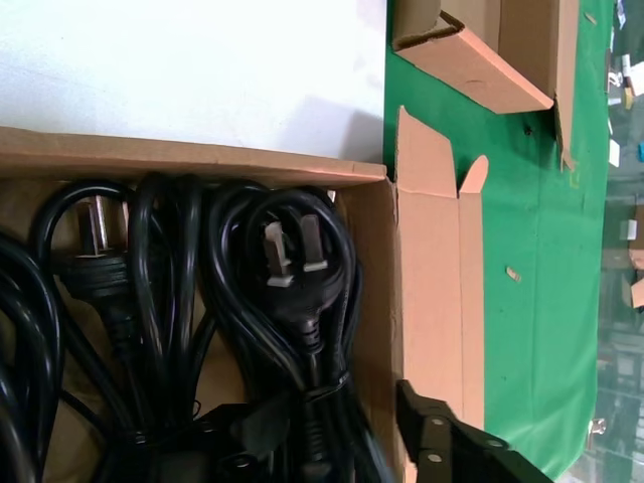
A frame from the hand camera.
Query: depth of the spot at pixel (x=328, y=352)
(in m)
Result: 0.145 m.
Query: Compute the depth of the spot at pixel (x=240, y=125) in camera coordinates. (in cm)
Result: 19.3 cm.
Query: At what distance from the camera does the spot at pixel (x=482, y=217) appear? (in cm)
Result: 38.8 cm.
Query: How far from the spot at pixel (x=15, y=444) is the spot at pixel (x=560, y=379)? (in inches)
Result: 24.4 in.
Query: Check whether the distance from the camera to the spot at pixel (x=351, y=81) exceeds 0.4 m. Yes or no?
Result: No.
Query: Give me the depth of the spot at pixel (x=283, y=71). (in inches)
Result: 8.2 in.
